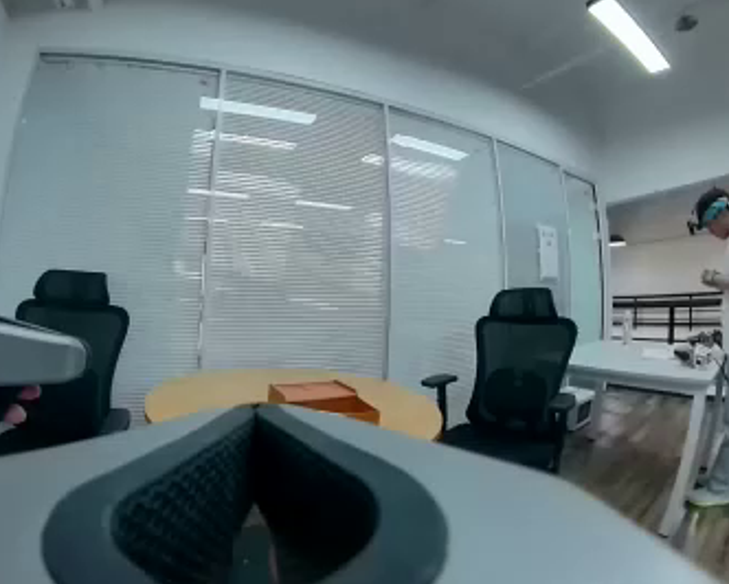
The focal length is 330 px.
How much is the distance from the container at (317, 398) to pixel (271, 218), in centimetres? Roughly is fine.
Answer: 108 centimetres
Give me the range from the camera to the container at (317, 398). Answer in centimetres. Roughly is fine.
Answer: 98 centimetres
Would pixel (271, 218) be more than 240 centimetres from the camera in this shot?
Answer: no
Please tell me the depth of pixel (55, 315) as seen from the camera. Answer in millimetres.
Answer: 1039 millimetres
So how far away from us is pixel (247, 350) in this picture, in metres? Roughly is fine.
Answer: 1.65 metres
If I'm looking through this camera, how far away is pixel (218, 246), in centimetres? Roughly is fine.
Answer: 156 centimetres
